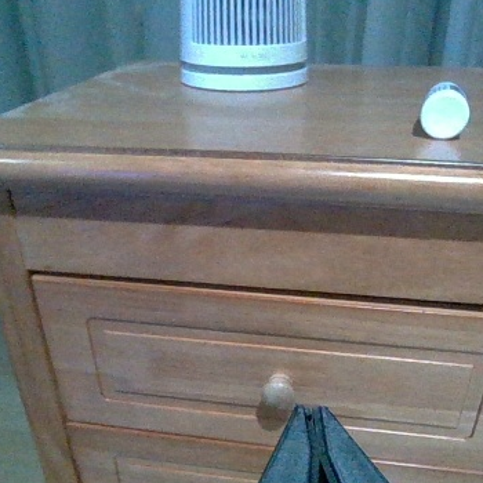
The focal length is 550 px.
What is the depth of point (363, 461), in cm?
8.2
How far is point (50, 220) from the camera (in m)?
0.373
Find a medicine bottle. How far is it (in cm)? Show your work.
Pixel: (445, 111)
Edges: (421, 110), (469, 110)
Size in pixels = 469 - 421 = 48 px
Physical size ≈ 3.0 cm
Depth = focal length * physical size / size in pixels = 550 * 3.0 / 48 = 34.4 cm
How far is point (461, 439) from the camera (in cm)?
42.2
